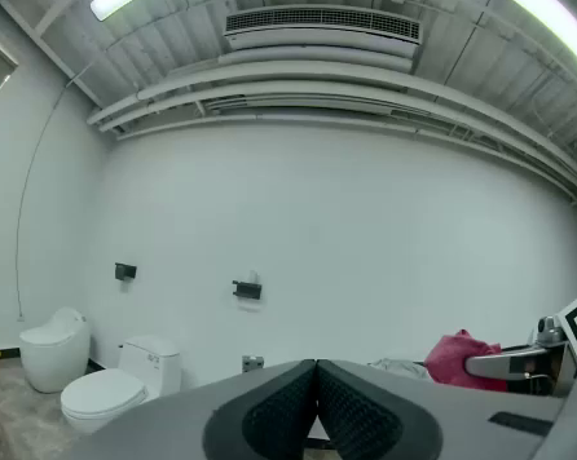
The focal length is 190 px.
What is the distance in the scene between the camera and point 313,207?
1357mm

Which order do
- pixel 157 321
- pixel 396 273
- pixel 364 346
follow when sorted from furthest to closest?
pixel 157 321, pixel 396 273, pixel 364 346

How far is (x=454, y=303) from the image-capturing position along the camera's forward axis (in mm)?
989

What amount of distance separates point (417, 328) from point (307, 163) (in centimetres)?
142.2

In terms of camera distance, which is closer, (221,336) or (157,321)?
(221,336)

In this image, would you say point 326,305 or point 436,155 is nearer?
point 326,305

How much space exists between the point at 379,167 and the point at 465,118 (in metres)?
0.810

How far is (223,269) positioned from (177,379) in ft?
2.595

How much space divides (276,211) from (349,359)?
3.640 ft

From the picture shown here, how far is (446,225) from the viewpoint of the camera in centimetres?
118.0

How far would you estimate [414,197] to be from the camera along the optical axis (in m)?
1.285

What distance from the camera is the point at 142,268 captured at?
4.733 feet

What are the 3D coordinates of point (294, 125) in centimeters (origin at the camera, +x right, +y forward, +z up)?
(3.2, 163.9, 90.0)

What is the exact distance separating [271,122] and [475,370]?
196.5 centimetres

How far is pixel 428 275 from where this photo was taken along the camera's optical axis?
1084 millimetres

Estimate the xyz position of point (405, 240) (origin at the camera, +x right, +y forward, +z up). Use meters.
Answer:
(0.793, 1.187, -0.054)

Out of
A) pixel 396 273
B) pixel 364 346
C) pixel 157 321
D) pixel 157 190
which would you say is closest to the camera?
pixel 364 346

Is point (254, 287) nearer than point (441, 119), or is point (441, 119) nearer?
point (254, 287)

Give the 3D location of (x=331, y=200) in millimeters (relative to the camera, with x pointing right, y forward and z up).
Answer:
(299, 1356, 209)

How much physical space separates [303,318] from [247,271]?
459 millimetres

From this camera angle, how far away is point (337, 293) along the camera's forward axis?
1143 millimetres

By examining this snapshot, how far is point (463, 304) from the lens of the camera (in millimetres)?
973

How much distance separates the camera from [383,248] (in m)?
1.192
